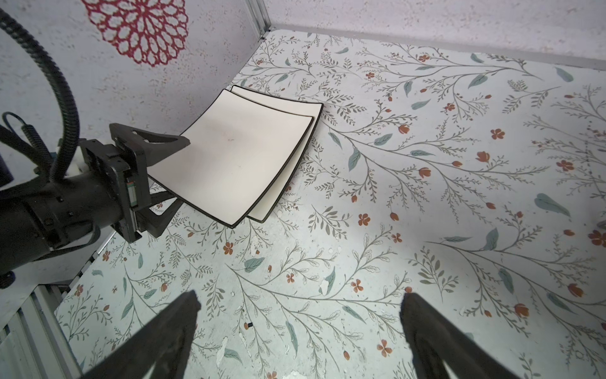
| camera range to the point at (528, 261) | 23 cm |
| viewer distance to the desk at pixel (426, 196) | 28 cm |
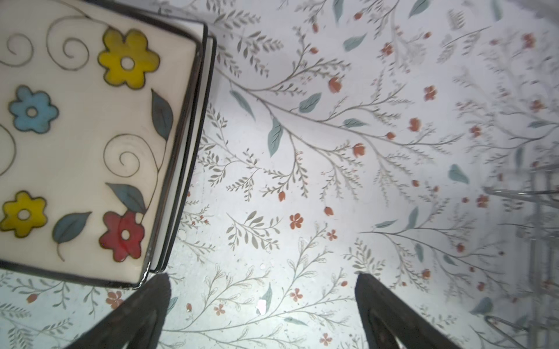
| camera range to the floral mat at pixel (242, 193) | 22 cm |
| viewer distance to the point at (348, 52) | 22 cm |
